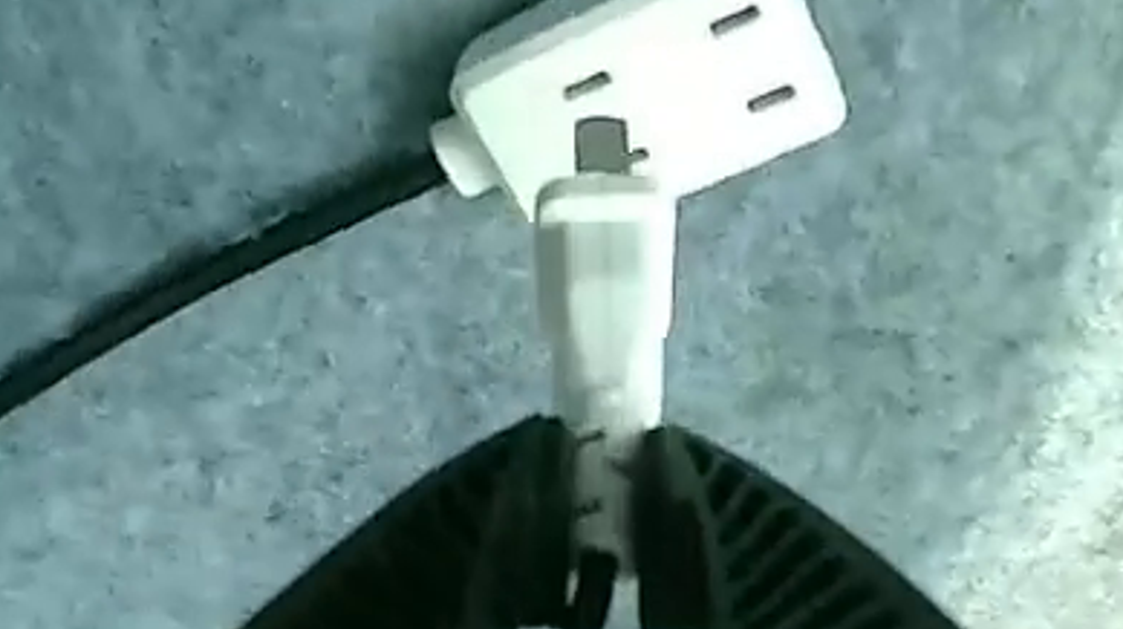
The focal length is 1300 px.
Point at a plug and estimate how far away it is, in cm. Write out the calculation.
Pixel: (697, 41)
Edges: (447, 173), (808, 12)
Span in the image = √((808 - 447)² + (173 - 12)²) = 395 px
Actual span ≈ 5.6 cm
Depth = focal length · actual span / span in the image = 1300 · 5.6 / 395 = 18.4 cm
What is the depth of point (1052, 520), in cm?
22.5
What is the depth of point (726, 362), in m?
0.21
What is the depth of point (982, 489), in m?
0.22
